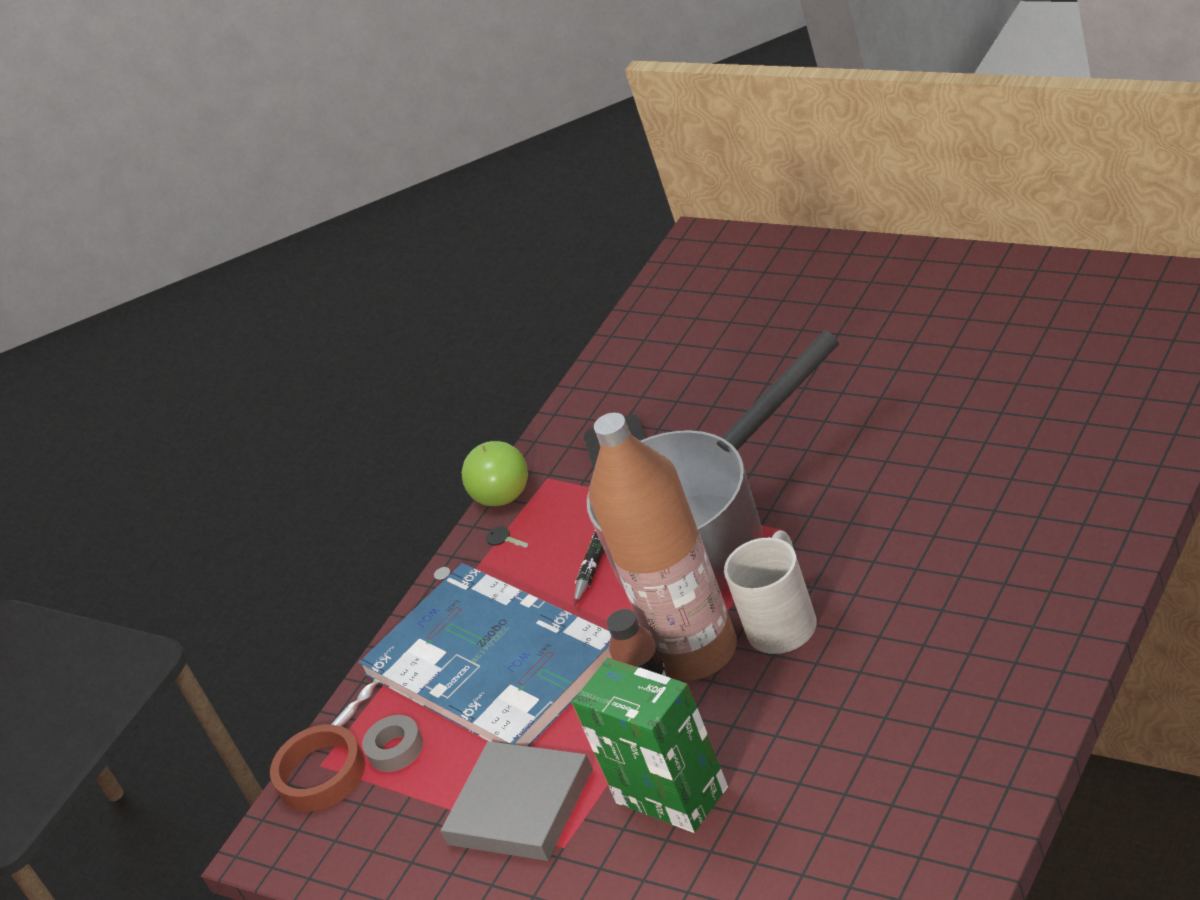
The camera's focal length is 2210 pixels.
**Question:** closest to cam between point (570, 663) and point (250, 572)?
**Answer:** point (570, 663)

**Question:** the depth at the box at (650, 743)?
**Answer:** 6.6 ft

**Question:** How far off is the mug at (771, 594) from whoever took this picture?
**Answer:** 7.1 ft

**Question:** Identify whichever of point (871, 351) and point (661, 747) lies farther from the camera.
**Answer:** point (871, 351)

**Question:** Report the depth value at point (178, 202).
**Answer:** 15.8 ft

**Question:** Say whether point (350, 657) is located less than 5 ft from the camera that shot this. Return a boolean.
**Answer:** false

